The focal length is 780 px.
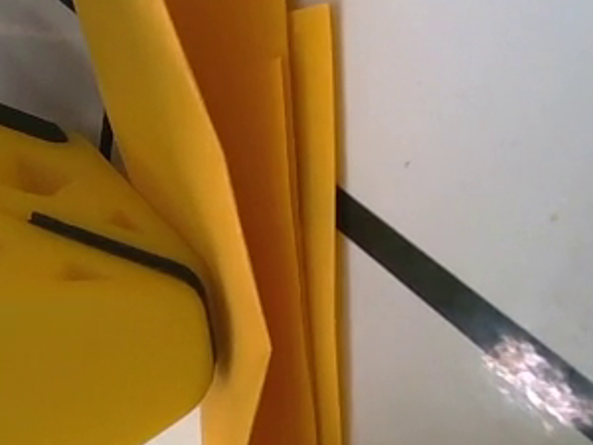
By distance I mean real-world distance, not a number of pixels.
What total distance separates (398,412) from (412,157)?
0.03 metres

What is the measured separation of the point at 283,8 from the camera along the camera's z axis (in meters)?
0.08

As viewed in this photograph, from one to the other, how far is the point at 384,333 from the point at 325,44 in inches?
1.12

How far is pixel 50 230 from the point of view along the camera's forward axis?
0.09 meters

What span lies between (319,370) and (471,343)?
2.0cm

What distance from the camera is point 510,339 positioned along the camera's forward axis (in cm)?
6.5

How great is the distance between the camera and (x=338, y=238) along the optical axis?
81 millimetres

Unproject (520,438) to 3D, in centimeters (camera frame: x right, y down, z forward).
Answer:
(1.8, 1.8, 6.5)

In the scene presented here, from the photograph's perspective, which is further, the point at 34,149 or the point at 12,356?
the point at 34,149

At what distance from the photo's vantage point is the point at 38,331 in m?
0.08

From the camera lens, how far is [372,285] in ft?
0.25

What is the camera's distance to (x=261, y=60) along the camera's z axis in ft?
0.27

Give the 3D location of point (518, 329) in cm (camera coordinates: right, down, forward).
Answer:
(1.8, 0.9, 6.4)

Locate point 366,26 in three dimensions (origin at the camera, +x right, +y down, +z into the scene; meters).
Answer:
(0.006, -0.018, 0.074)

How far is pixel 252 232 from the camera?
8.9cm

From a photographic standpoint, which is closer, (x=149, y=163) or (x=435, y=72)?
(x=435, y=72)

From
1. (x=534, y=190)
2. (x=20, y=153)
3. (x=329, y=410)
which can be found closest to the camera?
(x=534, y=190)

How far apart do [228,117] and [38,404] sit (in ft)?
0.12

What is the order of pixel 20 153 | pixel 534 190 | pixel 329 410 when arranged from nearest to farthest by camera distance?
pixel 534 190, pixel 329 410, pixel 20 153

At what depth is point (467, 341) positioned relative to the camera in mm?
69

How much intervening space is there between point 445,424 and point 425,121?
0.03 m

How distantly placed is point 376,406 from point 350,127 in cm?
2.8

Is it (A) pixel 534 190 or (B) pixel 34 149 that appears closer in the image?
(A) pixel 534 190
